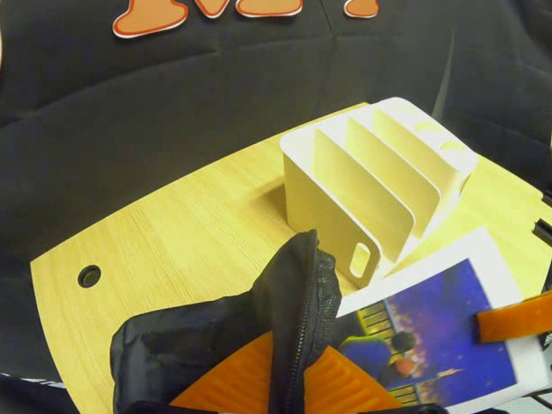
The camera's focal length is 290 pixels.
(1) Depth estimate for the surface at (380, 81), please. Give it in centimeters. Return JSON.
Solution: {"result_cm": 81.8}
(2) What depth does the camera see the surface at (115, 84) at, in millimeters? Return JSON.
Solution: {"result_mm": 397}
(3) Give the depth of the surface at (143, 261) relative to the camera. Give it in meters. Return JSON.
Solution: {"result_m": 0.504}
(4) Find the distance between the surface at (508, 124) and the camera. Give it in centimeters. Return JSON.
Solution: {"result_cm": 86.2}
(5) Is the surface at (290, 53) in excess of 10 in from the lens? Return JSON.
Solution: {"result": true}
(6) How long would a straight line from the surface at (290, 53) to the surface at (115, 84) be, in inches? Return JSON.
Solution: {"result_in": 15.2}
